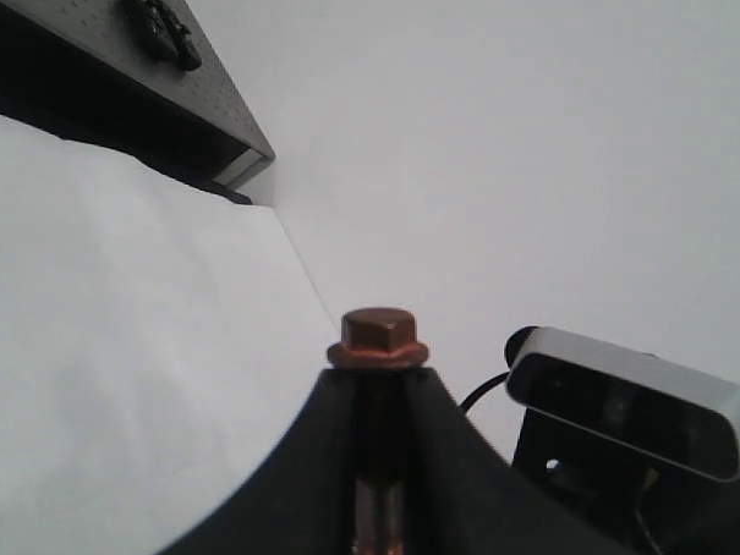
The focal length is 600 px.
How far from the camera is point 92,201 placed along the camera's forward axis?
0.495m

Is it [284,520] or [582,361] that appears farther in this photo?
[582,361]

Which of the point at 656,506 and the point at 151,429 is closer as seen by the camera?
the point at 656,506

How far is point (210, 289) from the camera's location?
23.04 inches

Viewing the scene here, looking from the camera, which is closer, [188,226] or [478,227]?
[188,226]

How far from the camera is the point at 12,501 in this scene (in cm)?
29.6

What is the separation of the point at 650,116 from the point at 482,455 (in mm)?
708

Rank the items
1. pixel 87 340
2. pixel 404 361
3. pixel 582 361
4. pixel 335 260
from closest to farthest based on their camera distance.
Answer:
pixel 404 361 → pixel 582 361 → pixel 87 340 → pixel 335 260

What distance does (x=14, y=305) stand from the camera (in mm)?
365

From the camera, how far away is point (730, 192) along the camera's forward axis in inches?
26.02

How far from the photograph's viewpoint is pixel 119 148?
61.2cm

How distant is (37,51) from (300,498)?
1.774ft

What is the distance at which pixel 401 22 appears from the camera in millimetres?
805

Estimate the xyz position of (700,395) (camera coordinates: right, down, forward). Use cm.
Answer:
(9.6, 3.4, 17.9)

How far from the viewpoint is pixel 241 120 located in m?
0.828

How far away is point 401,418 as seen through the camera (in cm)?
10.8

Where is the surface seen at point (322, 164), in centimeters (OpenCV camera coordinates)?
(-6.7, -16.0, 84.5)

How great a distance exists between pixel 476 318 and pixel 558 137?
0.793 feet

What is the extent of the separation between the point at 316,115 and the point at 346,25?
13.3cm

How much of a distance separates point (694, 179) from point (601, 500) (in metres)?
0.572

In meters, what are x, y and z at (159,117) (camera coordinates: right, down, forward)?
(-0.228, -0.173, 0.648)

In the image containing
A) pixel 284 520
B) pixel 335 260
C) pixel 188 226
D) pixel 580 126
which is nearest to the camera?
pixel 284 520

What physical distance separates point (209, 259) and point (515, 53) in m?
0.453
